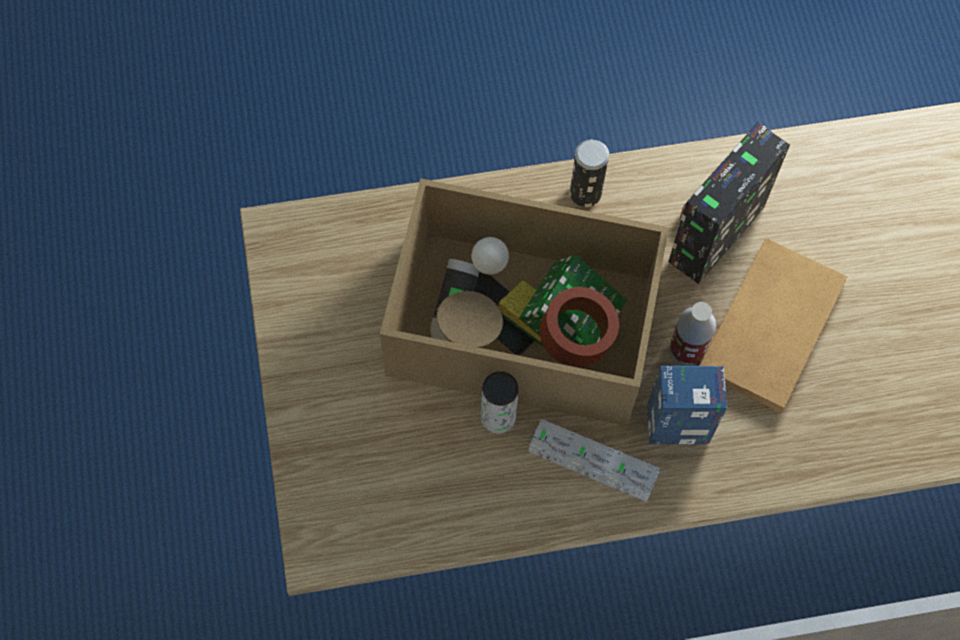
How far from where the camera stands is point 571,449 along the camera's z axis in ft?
7.14

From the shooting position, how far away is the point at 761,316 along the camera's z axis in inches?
89.88

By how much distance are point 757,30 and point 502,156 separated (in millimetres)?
687

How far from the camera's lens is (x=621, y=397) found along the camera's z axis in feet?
6.98

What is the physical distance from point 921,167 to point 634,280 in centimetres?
52.8

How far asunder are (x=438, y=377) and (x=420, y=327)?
4.31 inches

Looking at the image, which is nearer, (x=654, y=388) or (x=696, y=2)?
(x=654, y=388)

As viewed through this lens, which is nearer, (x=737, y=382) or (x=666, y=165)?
(x=737, y=382)

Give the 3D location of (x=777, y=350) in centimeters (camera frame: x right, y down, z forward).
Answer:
(46.0, 4.7, 226.1)

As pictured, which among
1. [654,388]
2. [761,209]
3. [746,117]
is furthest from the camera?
[746,117]

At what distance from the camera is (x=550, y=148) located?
3275mm

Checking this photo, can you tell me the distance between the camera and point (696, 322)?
2144mm

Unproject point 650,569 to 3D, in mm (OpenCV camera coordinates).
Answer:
(339, 496, 2904)

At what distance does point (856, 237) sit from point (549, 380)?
1.976ft

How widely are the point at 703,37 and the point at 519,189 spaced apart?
119.0 cm

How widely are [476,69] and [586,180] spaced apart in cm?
113.3

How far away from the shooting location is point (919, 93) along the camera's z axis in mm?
3344

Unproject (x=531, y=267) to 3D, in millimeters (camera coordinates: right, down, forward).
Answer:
(82, -84, 2332)

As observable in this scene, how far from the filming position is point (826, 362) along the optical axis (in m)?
2.28

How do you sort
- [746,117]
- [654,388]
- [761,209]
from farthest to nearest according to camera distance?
1. [746,117]
2. [761,209]
3. [654,388]

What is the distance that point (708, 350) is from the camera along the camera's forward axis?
225.9 centimetres

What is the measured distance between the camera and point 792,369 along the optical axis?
7.378ft

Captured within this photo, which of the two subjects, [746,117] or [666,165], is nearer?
[666,165]
